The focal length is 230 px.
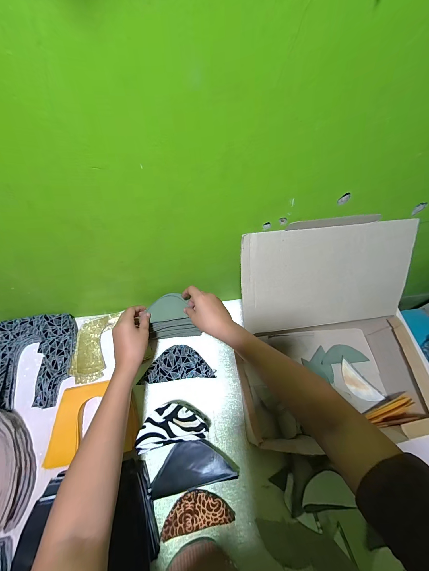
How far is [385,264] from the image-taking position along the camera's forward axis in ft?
1.373

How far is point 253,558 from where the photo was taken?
360 millimetres

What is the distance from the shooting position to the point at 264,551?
1.201 feet

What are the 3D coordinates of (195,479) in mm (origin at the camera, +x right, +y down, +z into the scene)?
(-32, 325, 379)

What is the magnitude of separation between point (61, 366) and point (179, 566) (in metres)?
0.395

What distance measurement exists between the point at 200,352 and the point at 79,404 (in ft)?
0.859

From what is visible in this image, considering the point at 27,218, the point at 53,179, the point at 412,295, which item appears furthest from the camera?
the point at 412,295

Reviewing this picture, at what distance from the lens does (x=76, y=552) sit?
0.220 metres

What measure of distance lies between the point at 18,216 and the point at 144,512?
1.584ft

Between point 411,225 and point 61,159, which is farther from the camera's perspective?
point 411,225

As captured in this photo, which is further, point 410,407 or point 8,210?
point 410,407

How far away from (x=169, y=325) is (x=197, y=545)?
0.363 meters

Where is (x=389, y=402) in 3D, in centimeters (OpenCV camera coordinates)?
(34.5, 23.2, 44.5)

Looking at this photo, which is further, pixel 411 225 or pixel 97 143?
pixel 411 225

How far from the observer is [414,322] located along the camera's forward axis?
71.0 centimetres

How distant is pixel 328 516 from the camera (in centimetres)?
38.9

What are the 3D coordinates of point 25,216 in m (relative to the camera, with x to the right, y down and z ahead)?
(-0.241, -0.089, 0.289)

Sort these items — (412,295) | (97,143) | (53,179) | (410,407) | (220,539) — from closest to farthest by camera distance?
(97,143)
(53,179)
(220,539)
(410,407)
(412,295)

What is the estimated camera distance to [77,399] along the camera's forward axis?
45.0 centimetres

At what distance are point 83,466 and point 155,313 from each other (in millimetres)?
258

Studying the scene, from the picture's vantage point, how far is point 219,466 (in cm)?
38.9

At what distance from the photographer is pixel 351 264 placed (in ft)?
1.369

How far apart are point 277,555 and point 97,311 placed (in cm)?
56.6
